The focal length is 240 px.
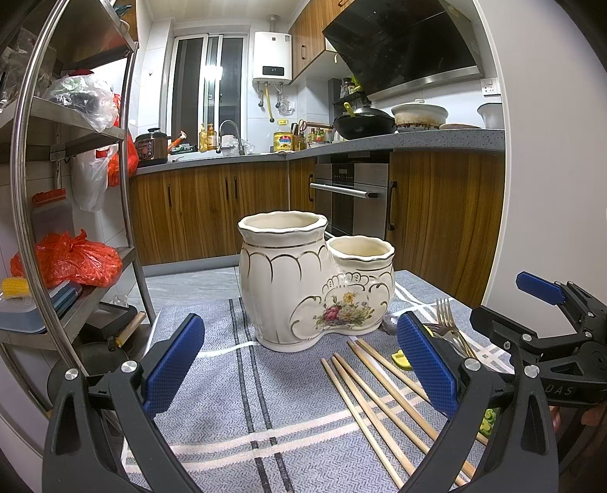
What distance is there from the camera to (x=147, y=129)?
4.904 feet

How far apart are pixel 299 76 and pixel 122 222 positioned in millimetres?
1805

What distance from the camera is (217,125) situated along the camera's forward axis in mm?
1927

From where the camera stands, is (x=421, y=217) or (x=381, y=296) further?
(x=421, y=217)

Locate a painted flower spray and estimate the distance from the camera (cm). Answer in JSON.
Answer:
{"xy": [344, 313], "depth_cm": 23.7}

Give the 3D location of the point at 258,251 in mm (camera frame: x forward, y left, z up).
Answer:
(201, 38, -4)

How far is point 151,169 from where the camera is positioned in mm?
1276

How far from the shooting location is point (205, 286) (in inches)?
55.58

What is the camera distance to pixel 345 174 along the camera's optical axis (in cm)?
92.0

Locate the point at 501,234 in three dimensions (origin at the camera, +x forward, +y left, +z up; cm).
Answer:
(27.5, -30.8, 2.1)

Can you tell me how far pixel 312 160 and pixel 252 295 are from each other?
3.693ft

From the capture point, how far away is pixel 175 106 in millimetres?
1725

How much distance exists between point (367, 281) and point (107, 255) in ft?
2.21

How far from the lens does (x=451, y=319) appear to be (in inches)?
10.43

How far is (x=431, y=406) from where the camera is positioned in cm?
15.0

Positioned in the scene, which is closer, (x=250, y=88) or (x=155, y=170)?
(x=155, y=170)

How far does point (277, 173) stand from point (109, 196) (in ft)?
3.75

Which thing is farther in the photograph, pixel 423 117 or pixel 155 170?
pixel 155 170
